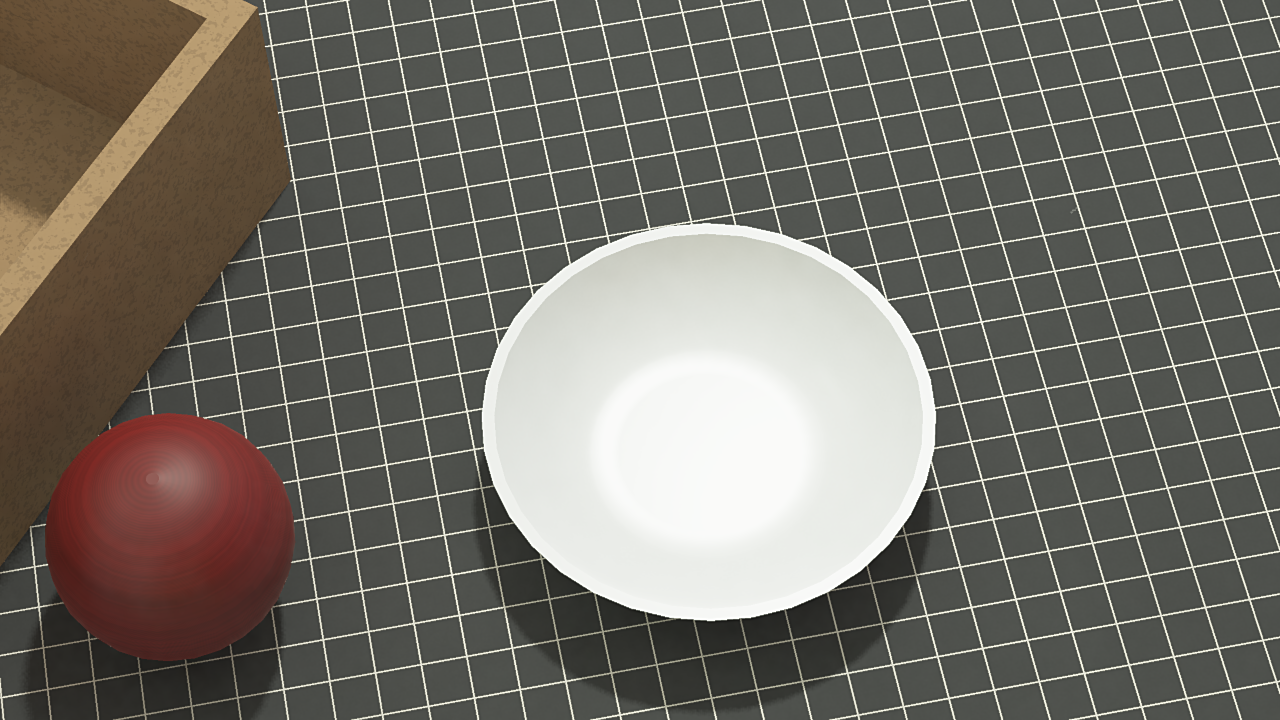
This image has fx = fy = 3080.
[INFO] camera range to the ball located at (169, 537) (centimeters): 69.2
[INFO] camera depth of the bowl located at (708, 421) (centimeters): 76.3
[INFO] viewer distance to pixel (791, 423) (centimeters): 76.3
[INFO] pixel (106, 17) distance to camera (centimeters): 76.6
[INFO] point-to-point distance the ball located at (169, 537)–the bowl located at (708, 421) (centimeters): 14.4
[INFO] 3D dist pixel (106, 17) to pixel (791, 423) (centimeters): 19.8
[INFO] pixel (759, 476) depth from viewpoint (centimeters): 75.5
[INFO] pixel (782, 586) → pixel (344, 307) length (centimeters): 14.0
